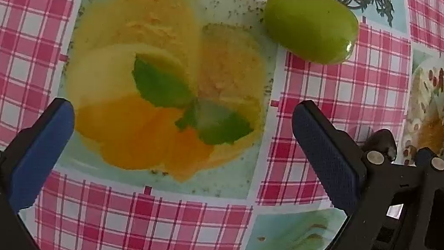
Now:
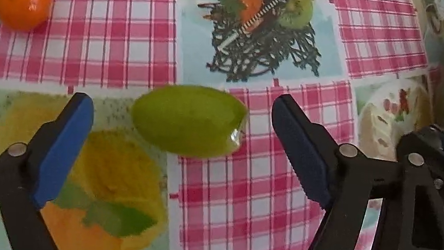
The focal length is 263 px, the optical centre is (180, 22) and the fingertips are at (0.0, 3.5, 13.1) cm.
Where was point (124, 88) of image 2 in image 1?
out of view
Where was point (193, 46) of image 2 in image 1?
out of view
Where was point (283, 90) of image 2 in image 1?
[368, 28]
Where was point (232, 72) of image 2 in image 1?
out of view
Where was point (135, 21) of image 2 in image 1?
out of view
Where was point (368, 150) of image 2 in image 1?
[414, 109]
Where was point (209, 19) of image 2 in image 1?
out of view
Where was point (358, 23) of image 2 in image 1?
out of view
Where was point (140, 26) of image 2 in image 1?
out of view
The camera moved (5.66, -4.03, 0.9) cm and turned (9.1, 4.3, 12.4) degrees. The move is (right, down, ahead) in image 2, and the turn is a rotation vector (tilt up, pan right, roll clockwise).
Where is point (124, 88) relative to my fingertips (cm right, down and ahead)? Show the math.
Same point in image 1: out of view, so can't triangulate
Depth ≈ 14.2 cm
Right of the camera ≈ -3.2 cm
Down from the camera ≈ 3.7 cm
Offset = (right, down, depth) - fingertips = (-3.2, 3.7, 14.2) - (0.0, 3.5, 13.1) = (-3.2, 0.2, 1.1) cm
Between the fingers? maybe
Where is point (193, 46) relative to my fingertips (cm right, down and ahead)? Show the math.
Same point in image 1: out of view, so can't triangulate
Depth ≈ 15.6 cm
Right of the camera = (x - centre x) × depth / focal length = (193 - 180) × 15.6 / 263 = 0.8 cm
Down from the camera = (y - centre y) × depth / focal length = (46 - 22) × 15.6 / 263 = 1.4 cm
Offset = (right, down, depth) - fingertips = (0.8, 1.4, 15.6) - (0.0, 3.5, 13.1) = (0.8, -2.1, 2.5) cm
Between the fingers? no
